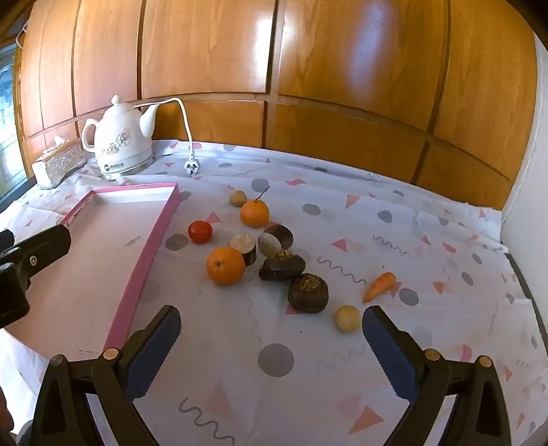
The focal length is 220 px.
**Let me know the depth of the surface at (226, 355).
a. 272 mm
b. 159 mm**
b.

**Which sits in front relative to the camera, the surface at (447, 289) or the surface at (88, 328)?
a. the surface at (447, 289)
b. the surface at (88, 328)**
b.

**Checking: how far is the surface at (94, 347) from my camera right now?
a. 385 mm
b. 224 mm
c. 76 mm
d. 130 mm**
d.

